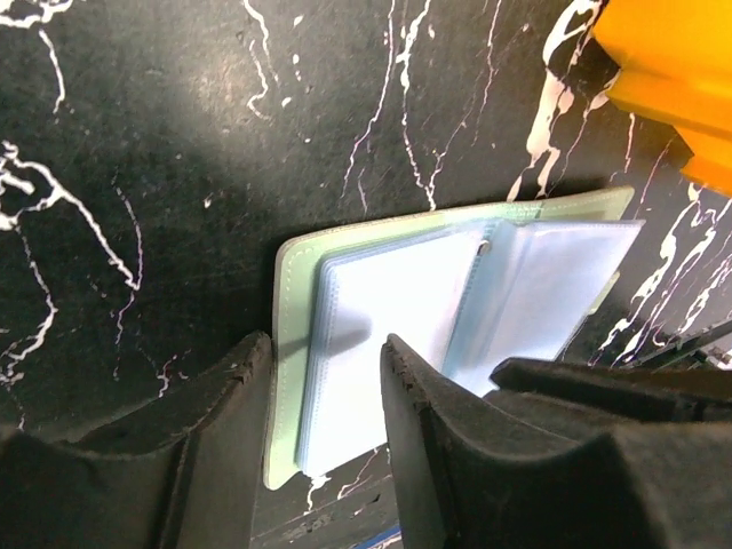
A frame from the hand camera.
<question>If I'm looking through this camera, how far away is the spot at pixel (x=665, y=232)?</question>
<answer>0.270m.</answer>
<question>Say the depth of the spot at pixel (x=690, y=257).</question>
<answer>0.311m.</answer>
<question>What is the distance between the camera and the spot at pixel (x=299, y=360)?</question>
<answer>0.159m.</answer>
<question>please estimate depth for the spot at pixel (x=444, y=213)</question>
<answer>0.160m.</answer>
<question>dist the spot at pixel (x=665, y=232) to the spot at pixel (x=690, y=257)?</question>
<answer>0.058m.</answer>
